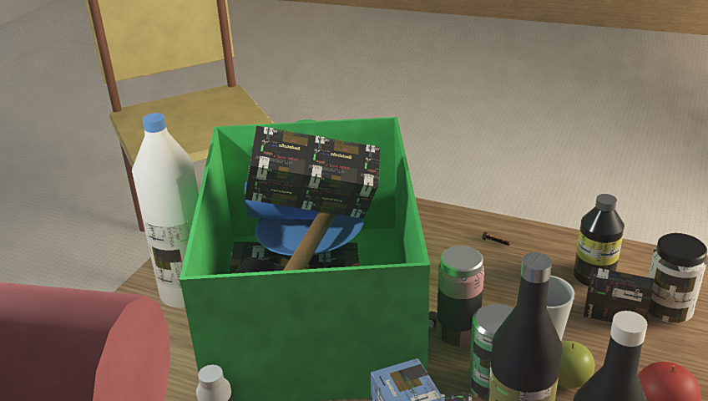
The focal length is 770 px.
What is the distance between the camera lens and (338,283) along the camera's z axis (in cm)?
93.4

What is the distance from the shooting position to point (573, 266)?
4.155 ft

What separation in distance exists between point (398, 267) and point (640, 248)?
57.3 centimetres

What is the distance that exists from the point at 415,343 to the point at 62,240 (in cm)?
198.3

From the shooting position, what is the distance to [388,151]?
1.291 metres

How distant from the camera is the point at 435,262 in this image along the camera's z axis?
128.9cm

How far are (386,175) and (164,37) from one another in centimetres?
134.1

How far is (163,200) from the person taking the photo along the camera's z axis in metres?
1.106

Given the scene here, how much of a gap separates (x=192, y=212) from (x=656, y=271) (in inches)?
26.94

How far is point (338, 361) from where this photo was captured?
39.50 inches

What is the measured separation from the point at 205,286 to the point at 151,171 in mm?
242

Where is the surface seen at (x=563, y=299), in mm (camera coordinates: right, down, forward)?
(294, 139, 1081)

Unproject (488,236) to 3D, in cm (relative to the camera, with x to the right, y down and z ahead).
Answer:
(23.3, 6.3, 133.1)

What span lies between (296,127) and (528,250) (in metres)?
0.444

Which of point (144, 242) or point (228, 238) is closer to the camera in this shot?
point (228, 238)

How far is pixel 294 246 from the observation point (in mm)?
1163

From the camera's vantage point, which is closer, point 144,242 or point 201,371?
point 201,371

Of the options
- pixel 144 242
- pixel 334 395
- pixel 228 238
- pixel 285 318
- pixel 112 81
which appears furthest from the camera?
pixel 144 242

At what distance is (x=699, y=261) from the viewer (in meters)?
1.083

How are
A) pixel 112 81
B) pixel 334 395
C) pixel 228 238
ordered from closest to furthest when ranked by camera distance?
pixel 334 395 < pixel 228 238 < pixel 112 81

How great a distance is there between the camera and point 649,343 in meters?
1.110

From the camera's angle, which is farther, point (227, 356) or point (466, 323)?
point (466, 323)

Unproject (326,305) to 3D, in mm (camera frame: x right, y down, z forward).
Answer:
(-34, 130, 951)
